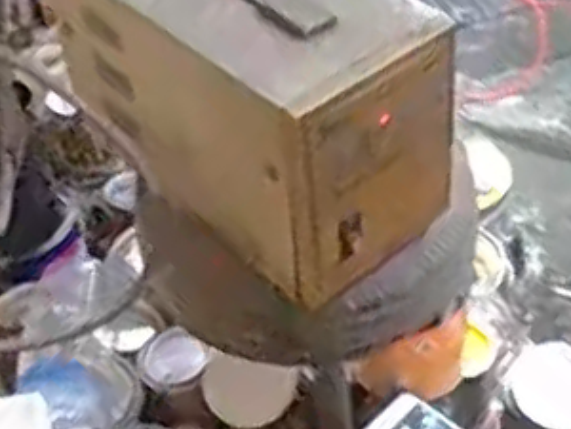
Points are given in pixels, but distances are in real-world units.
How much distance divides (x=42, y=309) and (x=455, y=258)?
0.43 meters

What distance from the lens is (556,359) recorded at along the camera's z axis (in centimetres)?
97.8

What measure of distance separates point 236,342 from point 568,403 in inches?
13.36

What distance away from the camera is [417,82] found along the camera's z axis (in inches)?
24.52

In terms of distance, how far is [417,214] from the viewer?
0.69 m

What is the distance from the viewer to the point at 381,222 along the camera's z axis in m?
0.67

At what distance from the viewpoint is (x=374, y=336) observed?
74.1 cm

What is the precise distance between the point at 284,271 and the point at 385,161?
0.291 ft

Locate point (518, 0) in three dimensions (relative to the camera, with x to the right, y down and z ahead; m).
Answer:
(0.480, -0.440, 2.250)

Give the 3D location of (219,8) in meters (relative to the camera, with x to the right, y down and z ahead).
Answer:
(-0.038, -0.120, 0.655)

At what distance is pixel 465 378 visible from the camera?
0.99 meters

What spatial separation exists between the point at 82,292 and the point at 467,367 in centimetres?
34.7

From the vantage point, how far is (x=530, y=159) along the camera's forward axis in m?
2.00

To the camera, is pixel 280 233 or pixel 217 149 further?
pixel 217 149

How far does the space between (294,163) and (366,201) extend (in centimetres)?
6.5

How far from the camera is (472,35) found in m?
2.20

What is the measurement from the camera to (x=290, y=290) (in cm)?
66.9

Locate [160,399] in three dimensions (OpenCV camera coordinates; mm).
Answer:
(-105, 158, 982)

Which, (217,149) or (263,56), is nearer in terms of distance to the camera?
(263,56)

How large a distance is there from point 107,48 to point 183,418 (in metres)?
0.38
